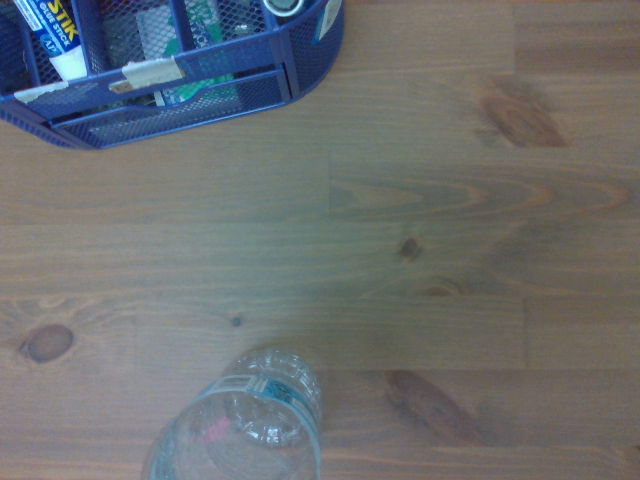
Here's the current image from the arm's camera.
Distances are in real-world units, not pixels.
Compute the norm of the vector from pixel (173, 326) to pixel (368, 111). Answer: 7.0in
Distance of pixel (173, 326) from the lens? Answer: 14.5in
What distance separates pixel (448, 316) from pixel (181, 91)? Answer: 8.0in
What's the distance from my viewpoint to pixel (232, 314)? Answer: 14.5in
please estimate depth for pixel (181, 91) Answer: 12.9in
